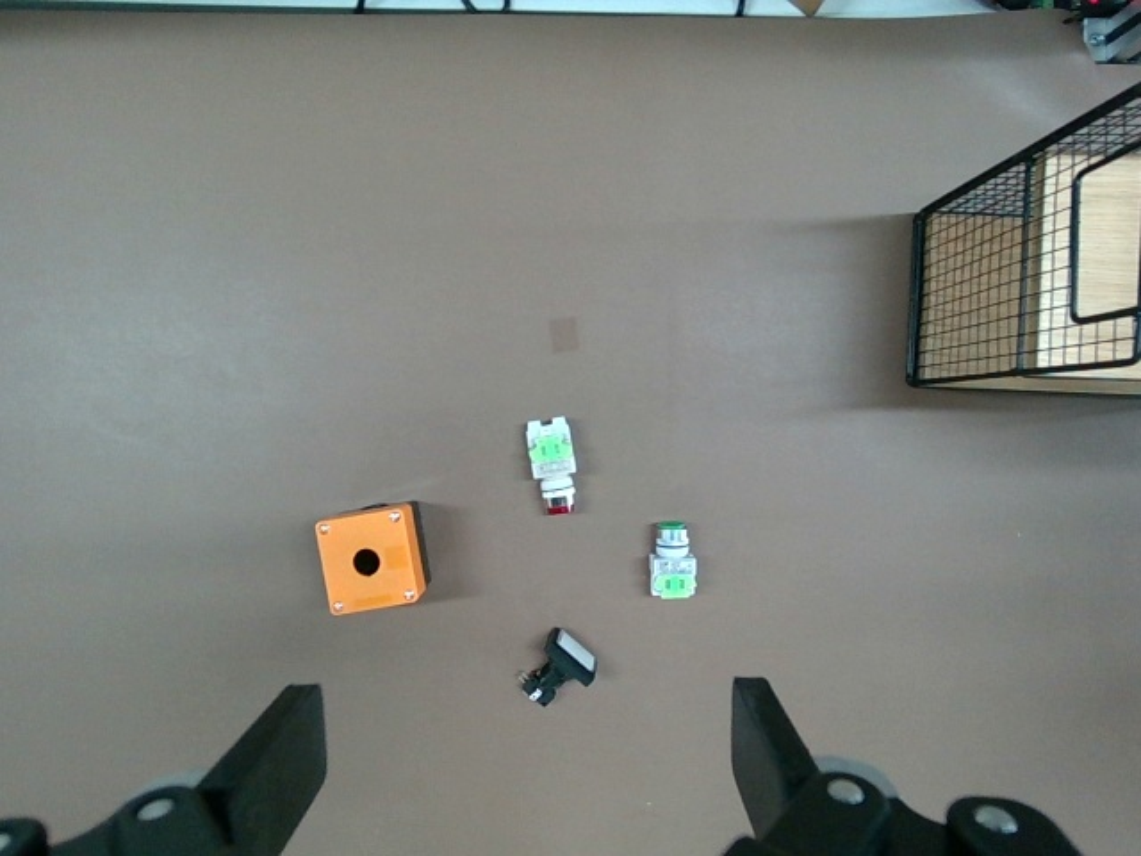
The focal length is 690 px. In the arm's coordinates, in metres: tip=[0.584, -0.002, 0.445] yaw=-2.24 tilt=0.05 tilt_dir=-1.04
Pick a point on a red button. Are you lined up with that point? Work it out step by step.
Red button: at (551, 466)
Going straight down, the gripper lands at: (555, 489)
Offset right in the picture ≈ -0.004 m
Offset up in the picture ≈ 0.020 m
Picture right, in the arm's axes = (cos(yaw), sin(yaw)) = (cos(-2.24), sin(-2.24)) = (-0.620, -0.784)
Picture up, in the arm's axes = (-sin(yaw), cos(yaw)) = (0.784, -0.620)
Move = offset right × picture right + offset up × picture up = -0.004 × (-0.620, -0.784) + 0.020 × (0.784, -0.620) = (0.018, -0.009) m
Goal = tip + move = (0.584, -0.002) + (0.018, -0.009) = (0.602, -0.011) m
Length of the move = √(0.018² + (-0.009)²) = 0.02012 m
Lined up (within 0.02 m)? 0.02012 ≥ 0.02, so no
